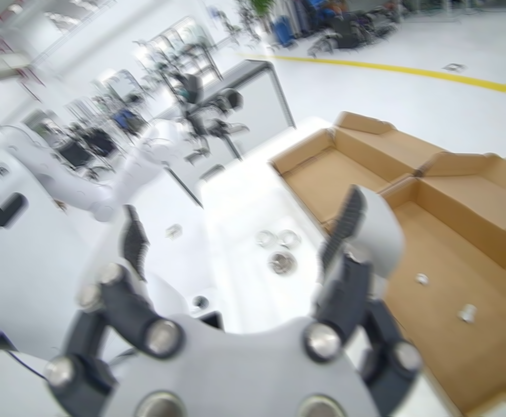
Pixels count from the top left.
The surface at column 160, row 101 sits 4.8 m from the camera.
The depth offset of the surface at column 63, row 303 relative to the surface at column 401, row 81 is -1.6 m.
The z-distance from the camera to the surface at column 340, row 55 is 3.0 m.
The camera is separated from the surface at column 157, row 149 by 0.5 m.
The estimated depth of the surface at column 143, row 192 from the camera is 2.7 m.
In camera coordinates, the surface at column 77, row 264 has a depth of 0.4 m.
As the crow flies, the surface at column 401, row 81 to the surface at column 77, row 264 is 2.7 m.
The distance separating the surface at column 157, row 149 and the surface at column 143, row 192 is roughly 2.4 m.
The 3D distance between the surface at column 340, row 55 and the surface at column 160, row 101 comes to 4.0 m.
